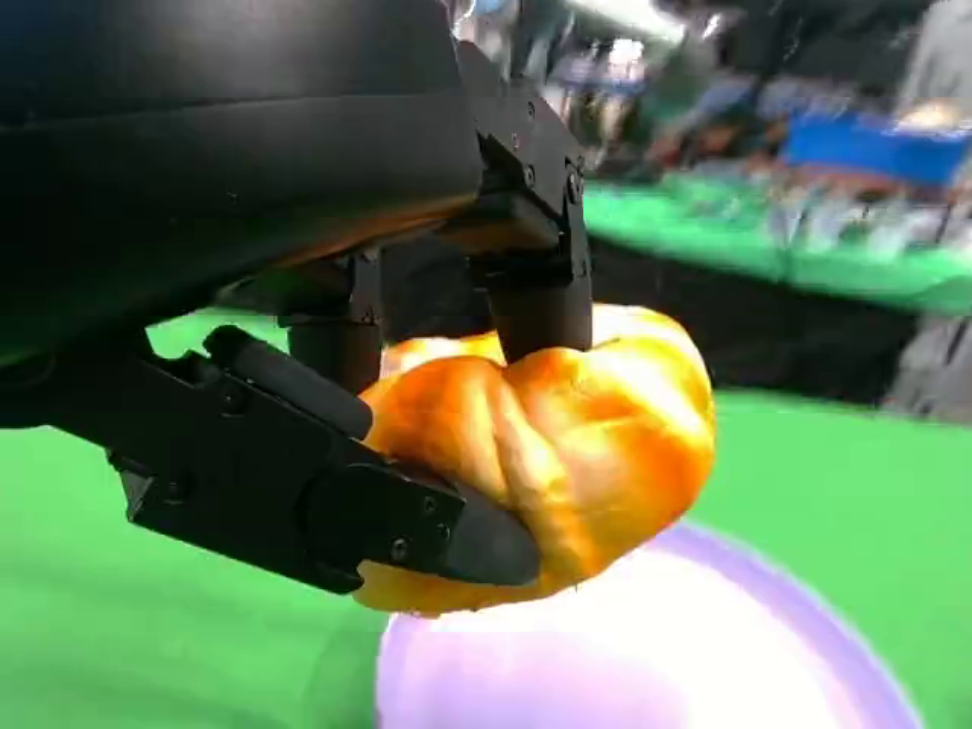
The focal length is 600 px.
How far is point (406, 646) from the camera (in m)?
0.242
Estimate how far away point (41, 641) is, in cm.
23.8
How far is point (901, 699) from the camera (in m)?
0.236
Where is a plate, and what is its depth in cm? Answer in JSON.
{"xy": [685, 653], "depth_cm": 26.2}
